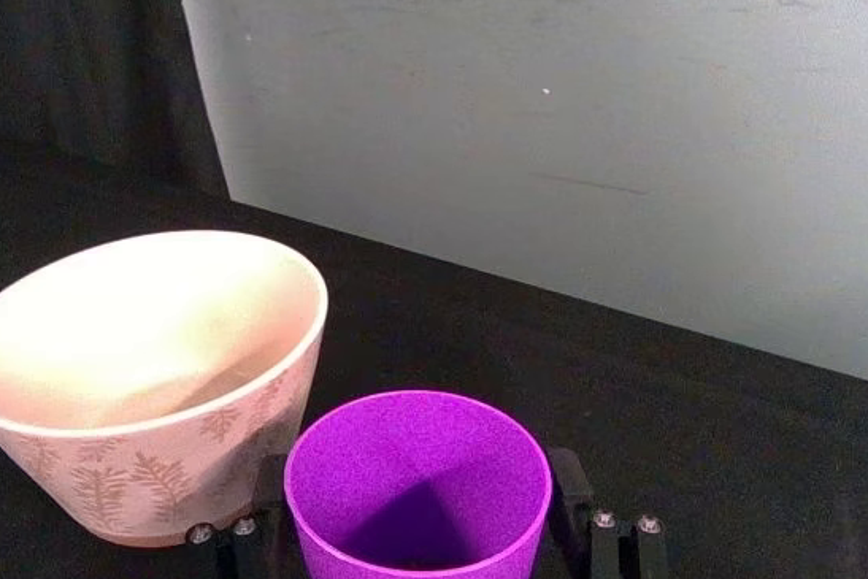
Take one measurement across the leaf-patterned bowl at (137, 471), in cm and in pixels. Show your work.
True size ≈ 12.8 cm
Edge pixels: (39, 485), (280, 245)
Size in the image = √((280 − 39)² + (485 − 245)²) = 340 px
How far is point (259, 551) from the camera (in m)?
0.127
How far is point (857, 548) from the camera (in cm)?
22.9
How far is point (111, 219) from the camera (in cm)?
48.6
